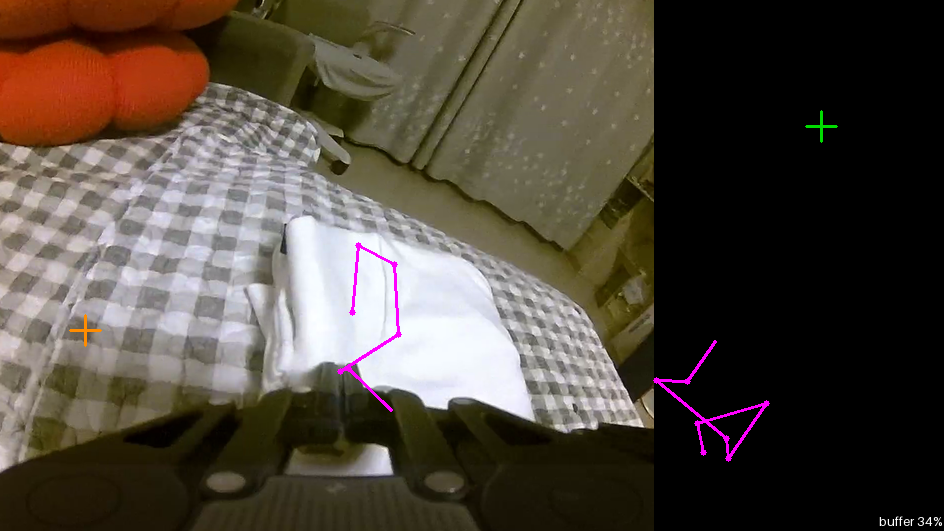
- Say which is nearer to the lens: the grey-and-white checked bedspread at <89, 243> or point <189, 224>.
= grey-and-white checked bedspread at <89, 243>
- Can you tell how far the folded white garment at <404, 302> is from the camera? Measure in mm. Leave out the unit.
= 212
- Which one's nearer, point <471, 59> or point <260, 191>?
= point <260, 191>
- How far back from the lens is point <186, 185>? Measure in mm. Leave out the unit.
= 285
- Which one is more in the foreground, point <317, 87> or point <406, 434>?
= point <406, 434>
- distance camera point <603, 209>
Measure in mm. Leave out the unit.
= 1831
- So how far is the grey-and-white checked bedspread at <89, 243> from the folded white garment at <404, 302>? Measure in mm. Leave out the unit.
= 209
